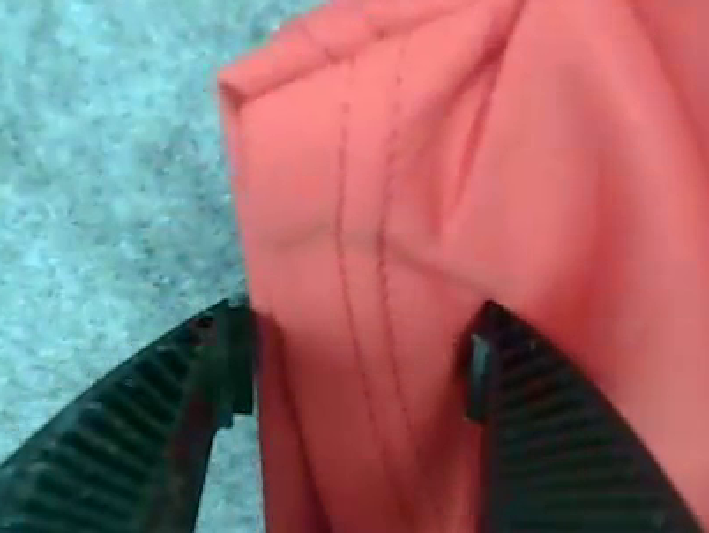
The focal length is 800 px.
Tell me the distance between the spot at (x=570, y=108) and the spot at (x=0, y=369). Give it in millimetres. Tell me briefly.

Around 94 mm.

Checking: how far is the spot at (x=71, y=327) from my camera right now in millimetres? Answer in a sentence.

I'd estimate 122 mm.

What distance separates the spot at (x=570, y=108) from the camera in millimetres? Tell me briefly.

About 105 mm from the camera.

